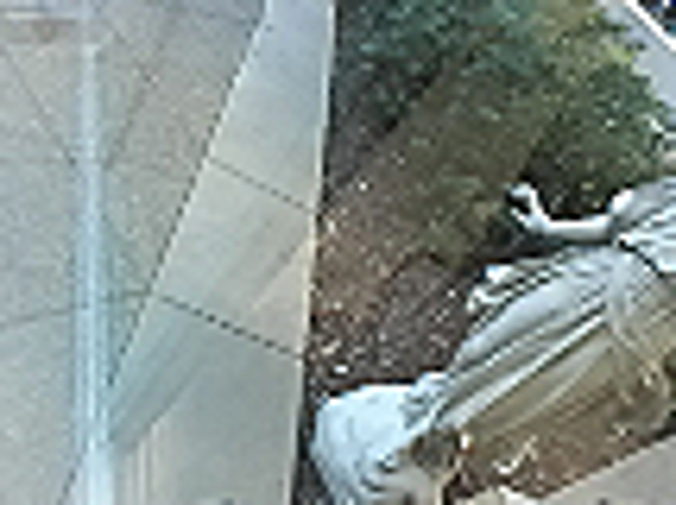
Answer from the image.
Measured in 3D, the distance from the spot at pixel column 85, row 463 to the spot at pixel column 41, row 407 is 0.15 m.
Seen from the camera, the spot at pixel column 331, row 438 lies at a depth of 1.39 m.
The distance between the camera and the spot at pixel column 224, row 476 comes out to 1.35 m.
The actual distance between the spot at pixel column 224, row 476 and the spot at pixel column 224, row 123 is close to 1.22 m.
The spot at pixel column 224, row 123 sits 2.04 m from the camera.
